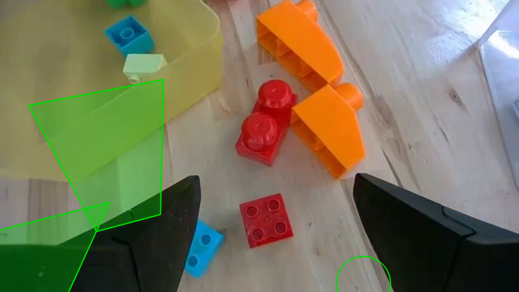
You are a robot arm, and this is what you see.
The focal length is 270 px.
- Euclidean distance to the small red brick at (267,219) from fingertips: 84 mm
